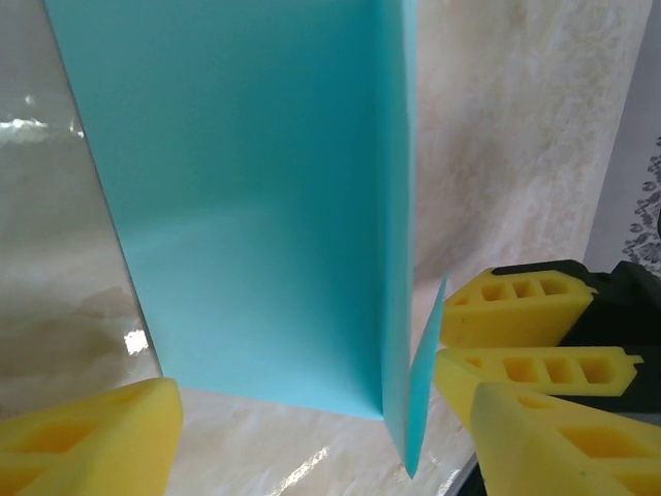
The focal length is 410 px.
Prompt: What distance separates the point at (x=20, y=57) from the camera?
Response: Looks like 6.8 centimeters.

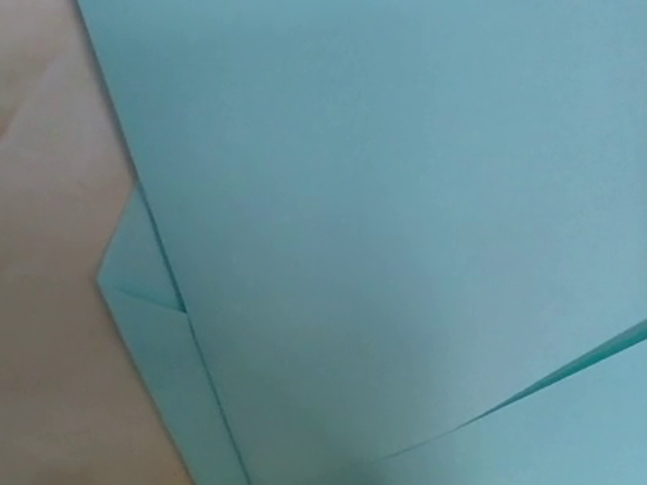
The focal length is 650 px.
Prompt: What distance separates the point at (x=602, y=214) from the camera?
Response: Looks like 11.2 centimeters.

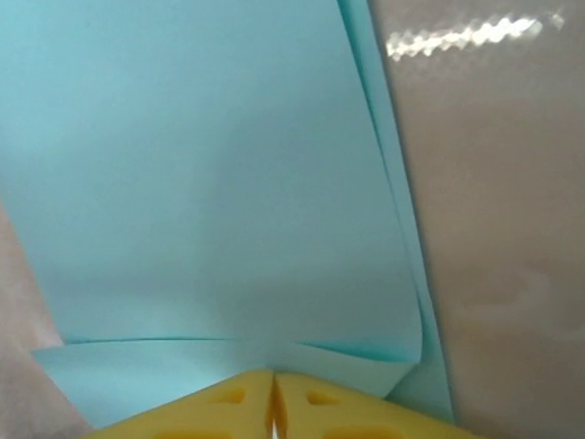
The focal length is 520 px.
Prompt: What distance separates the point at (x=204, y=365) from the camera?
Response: Looks like 10.5 centimeters.

